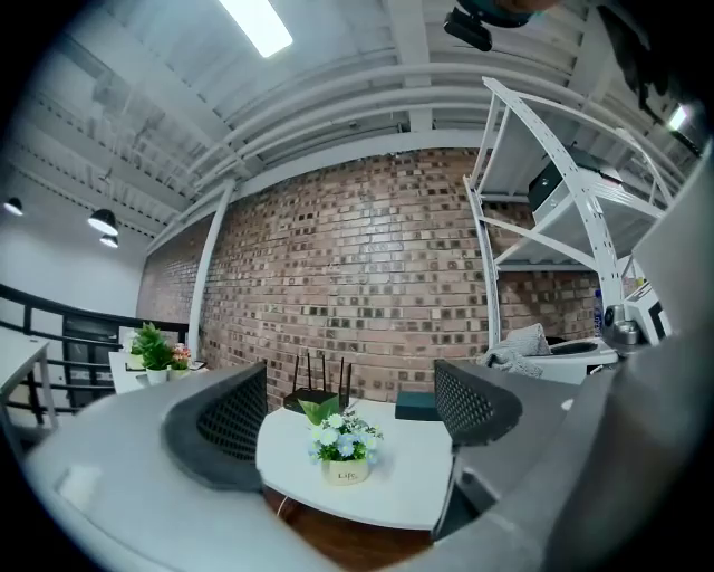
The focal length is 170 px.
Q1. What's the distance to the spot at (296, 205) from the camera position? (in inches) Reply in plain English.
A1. Looking through the camera, the spot at (296, 205) is about 47.2 in away.

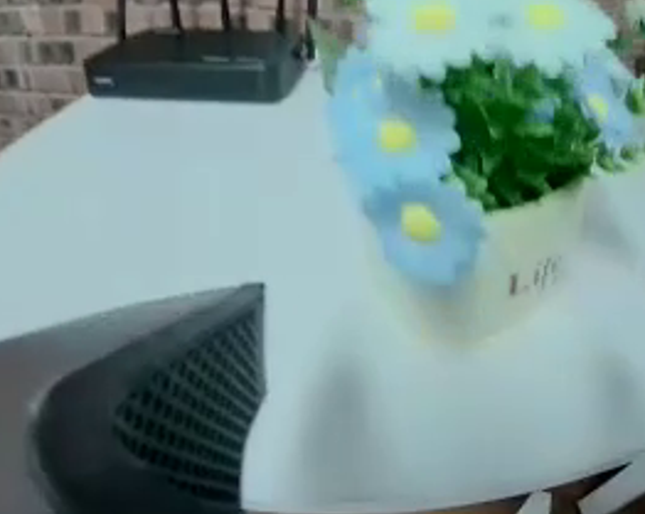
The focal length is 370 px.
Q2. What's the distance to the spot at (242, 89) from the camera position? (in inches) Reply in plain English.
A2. Looking through the camera, the spot at (242, 89) is about 16.0 in away.

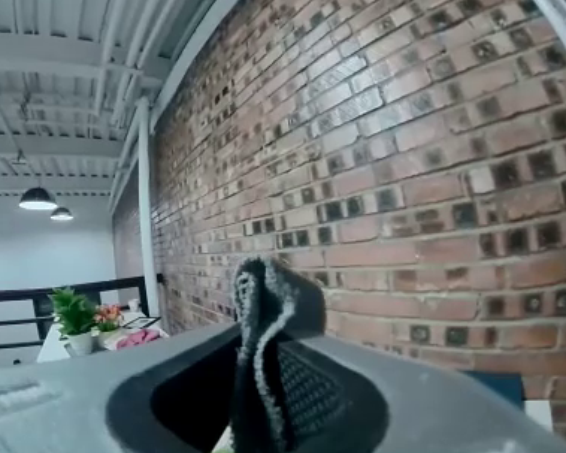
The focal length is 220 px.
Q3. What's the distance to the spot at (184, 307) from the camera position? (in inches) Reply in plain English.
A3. Looking through the camera, the spot at (184, 307) is about 55.3 in away.

